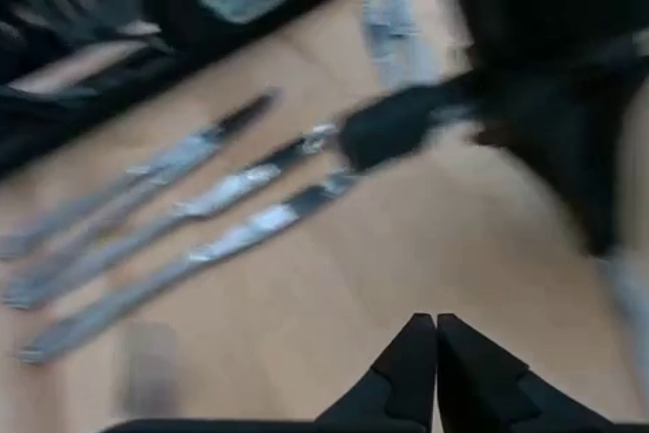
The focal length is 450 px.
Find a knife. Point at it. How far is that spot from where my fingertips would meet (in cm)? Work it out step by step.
Where the fingertips would meet: at (434, 326), depth: about 10.9 cm
Knife: at (77, 329), depth: about 25.1 cm
Ahead = object depth - fingertip depth = 25.1 - 10.9 = 14.2 cm
Right of the fingertips: about -19.0 cm
Down from the fingertips: about 2.6 cm
Straight-line distance = sqrt(ahead^2 + right^2 + down^2) = sqrt(14.2^2 + (-19.0)^2 + 2.6^2) = 23.9 cm
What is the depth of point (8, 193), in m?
0.368
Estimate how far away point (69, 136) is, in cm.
38.8
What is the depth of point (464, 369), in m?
0.077
